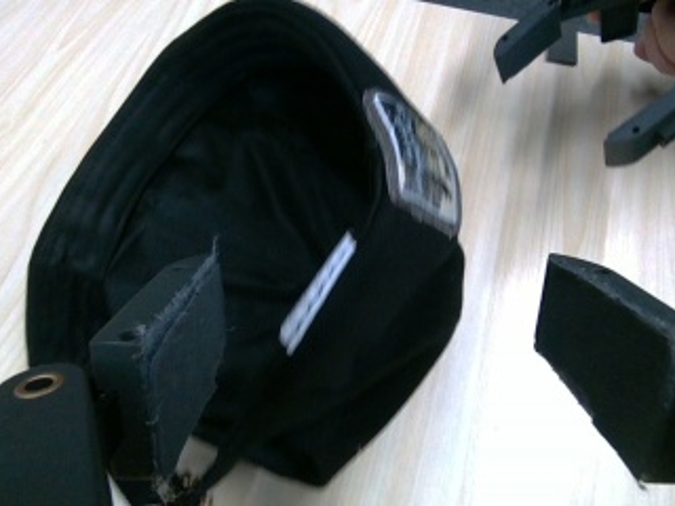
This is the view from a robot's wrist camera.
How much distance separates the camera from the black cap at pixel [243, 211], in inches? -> 9.9 in
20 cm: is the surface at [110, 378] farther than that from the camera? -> no
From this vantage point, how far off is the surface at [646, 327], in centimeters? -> 7.0 cm
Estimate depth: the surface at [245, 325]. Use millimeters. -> 230 mm
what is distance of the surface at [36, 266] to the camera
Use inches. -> 8.8 in
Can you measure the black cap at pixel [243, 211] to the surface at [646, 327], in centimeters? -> 20.9 cm
